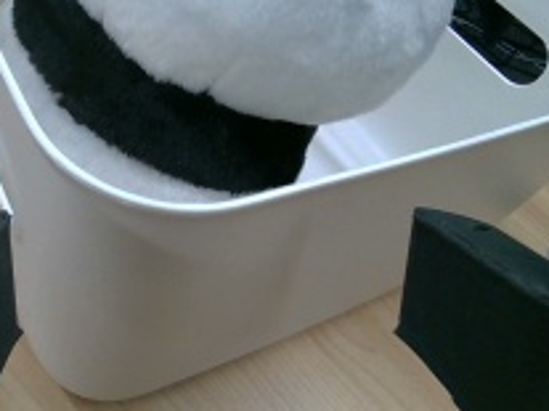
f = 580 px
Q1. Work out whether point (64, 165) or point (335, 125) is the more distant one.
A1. point (335, 125)

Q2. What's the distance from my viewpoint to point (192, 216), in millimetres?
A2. 114 millimeters

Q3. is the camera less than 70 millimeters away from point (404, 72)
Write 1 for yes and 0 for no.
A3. 0

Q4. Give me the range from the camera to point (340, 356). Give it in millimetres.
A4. 284 millimeters

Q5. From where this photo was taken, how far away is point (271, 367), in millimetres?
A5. 267 millimeters

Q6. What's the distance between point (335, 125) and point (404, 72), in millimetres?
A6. 209 millimeters

